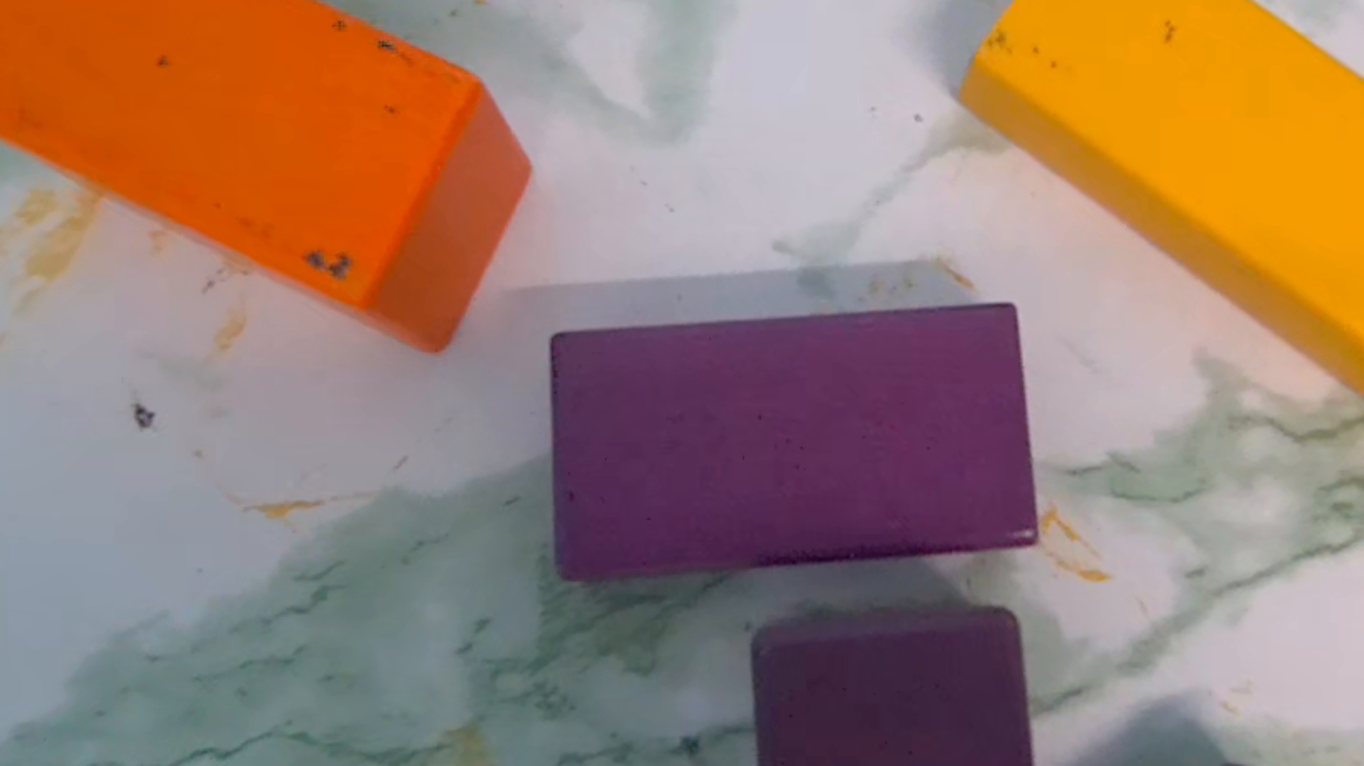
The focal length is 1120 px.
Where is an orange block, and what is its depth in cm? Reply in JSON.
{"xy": [138, 60], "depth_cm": 12.9}
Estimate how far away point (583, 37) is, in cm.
16.3
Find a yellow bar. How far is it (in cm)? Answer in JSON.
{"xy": [1301, 191], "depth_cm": 14.7}
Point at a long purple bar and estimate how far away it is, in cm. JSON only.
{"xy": [746, 441], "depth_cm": 13.8}
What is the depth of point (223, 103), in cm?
12.8
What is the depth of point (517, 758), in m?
0.145
